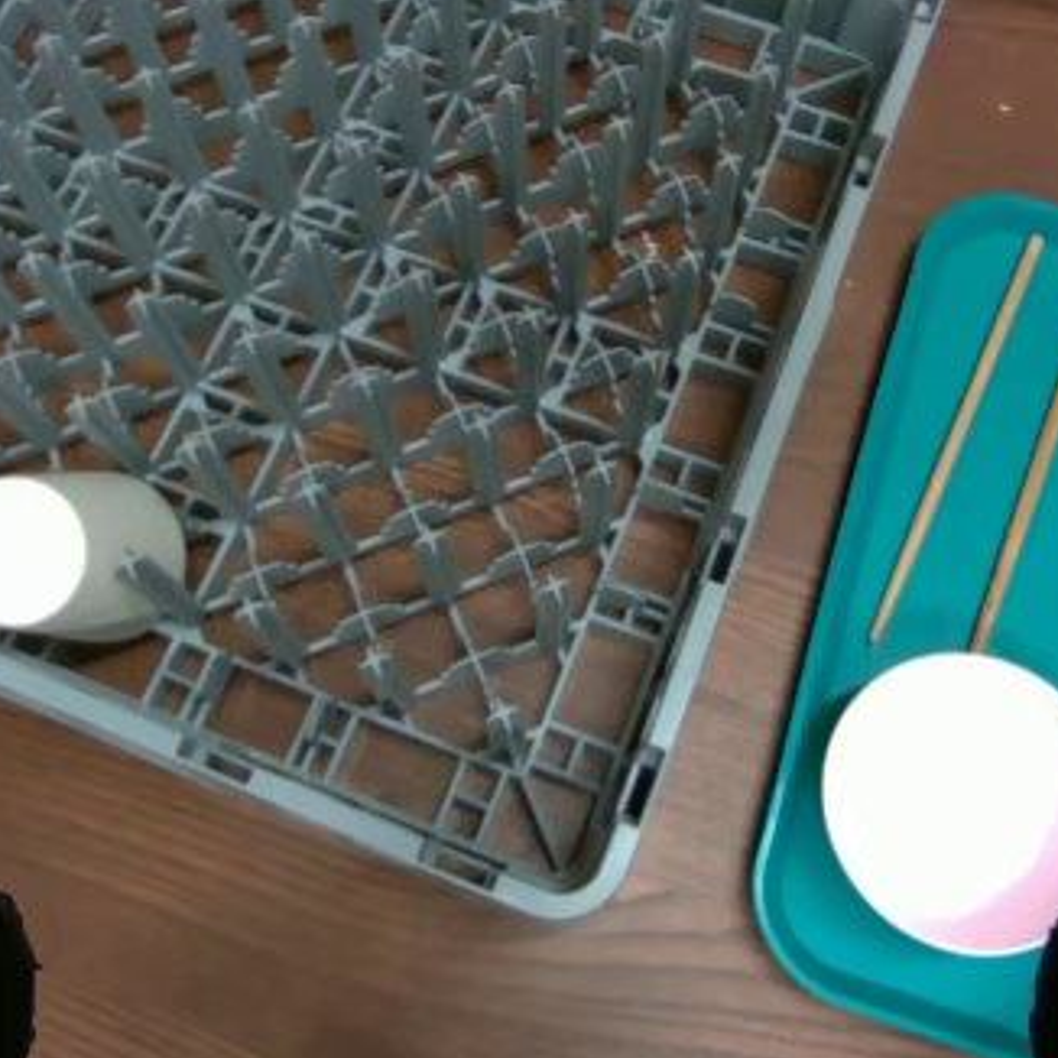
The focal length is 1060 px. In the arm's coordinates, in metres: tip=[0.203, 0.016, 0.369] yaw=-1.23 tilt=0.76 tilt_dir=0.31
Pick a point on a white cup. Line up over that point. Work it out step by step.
White cup: pixel (40, 530)
Spot straight below the gripper: (511, 917)
Gap right in the picture ≈ -0.179 m
Gap up in the picture ≈ 0.137 m
Picture right, in the arm's axes = (cos(yaw), sin(yaw)) = (cos(-1.23), sin(-1.23)) = (0.334, -0.942)
Picture up, in the arm's axes = (-sin(yaw), cos(yaw)) = (0.942, 0.334)
Move = gap right · picture right + gap up · picture up = -0.179 · (0.334, -0.942) + 0.137 · (0.942, 0.334) = (0.069, 0.214) m
New position = tip + move = (0.203, 0.016) + (0.069, 0.214) = (0.272, 0.230) m
Length of the move = √(0.069² + 0.214²) = 0.225 m
Lined up already (within 0.02 m)? 0.225 ≥ 0.02, so no
